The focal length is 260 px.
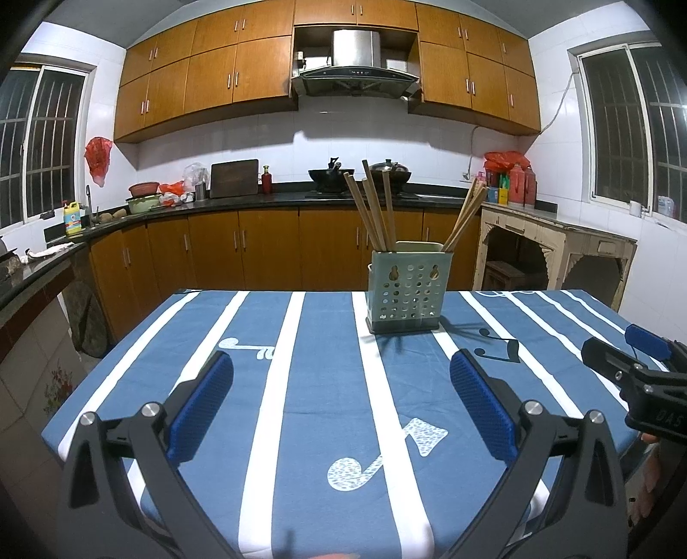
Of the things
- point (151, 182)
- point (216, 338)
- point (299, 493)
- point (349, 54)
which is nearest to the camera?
point (299, 493)

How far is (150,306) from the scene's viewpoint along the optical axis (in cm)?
155.2

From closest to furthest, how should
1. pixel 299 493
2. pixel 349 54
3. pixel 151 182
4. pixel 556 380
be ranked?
pixel 299 493 → pixel 556 380 → pixel 349 54 → pixel 151 182

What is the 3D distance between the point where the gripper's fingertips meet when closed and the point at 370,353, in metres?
0.273

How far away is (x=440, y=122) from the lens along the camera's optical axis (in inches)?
71.81

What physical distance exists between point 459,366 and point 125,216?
2564mm

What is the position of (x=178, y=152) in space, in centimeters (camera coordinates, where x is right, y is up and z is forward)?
(-147.0, 114.1, 181.5)

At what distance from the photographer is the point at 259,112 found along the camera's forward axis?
1.697m

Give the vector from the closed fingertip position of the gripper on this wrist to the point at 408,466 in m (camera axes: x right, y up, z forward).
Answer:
(0.064, -0.147, 0.074)

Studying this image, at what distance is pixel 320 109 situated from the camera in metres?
1.776

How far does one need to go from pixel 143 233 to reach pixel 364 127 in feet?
6.077

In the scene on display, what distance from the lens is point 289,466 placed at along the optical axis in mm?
205

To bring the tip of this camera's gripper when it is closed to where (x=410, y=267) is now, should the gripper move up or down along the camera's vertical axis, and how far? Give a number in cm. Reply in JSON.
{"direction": "up", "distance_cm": 5.4}

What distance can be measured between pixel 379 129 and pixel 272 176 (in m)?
0.939

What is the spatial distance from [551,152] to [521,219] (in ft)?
3.772

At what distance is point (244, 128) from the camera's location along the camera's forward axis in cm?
180.0

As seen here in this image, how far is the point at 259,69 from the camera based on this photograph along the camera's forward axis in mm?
1318

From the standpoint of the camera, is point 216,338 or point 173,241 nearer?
point 216,338

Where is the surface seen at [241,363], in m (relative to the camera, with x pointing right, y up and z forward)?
(-0.148, -0.121, 0.351)

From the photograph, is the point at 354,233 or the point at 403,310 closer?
the point at 403,310

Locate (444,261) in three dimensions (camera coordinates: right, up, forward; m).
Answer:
(0.162, 0.031, 0.400)

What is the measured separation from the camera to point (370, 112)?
1.795m

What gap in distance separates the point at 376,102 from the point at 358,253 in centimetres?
128.4

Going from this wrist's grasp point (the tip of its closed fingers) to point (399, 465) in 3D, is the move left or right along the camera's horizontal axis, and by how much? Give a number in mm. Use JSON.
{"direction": "right", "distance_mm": 55}

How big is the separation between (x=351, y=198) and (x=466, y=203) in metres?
1.204

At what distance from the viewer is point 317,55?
5.172 feet

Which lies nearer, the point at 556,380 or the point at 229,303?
the point at 556,380
